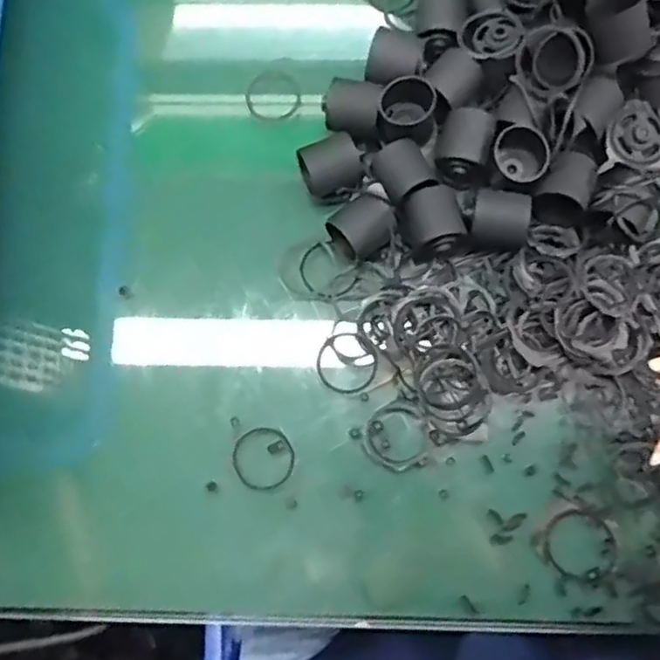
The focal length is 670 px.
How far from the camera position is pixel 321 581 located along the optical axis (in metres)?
0.361

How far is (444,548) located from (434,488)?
0.104 ft

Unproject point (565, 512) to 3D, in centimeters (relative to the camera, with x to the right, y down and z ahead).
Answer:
(12.6, 9.8, 36.0)

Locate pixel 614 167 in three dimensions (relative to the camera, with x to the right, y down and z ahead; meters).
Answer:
(0.154, -0.088, 0.364)

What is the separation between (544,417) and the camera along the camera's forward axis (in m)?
0.372

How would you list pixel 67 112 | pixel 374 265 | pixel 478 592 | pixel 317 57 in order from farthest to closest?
pixel 317 57 > pixel 67 112 > pixel 374 265 > pixel 478 592

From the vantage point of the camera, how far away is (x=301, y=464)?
1.217ft

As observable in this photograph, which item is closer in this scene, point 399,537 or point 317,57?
point 399,537

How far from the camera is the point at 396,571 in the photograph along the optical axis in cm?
36.0

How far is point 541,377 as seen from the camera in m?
0.372

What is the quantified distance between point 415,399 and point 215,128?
0.469m

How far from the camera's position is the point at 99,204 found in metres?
0.522

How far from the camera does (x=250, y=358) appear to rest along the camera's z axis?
1.019 meters

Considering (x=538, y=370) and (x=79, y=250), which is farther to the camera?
(x=79, y=250)

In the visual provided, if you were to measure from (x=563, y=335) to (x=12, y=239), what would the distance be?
0.339 meters

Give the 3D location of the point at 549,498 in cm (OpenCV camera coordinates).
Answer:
(11.8, 9.1, 36.2)

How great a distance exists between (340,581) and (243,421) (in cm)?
10.1

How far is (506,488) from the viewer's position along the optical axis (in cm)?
36.4

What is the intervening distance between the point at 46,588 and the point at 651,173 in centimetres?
47.7

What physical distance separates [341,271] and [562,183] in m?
0.129

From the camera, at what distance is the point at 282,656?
514 mm

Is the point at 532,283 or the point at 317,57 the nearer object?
the point at 532,283

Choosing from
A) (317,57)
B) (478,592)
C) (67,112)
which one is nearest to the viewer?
(478,592)
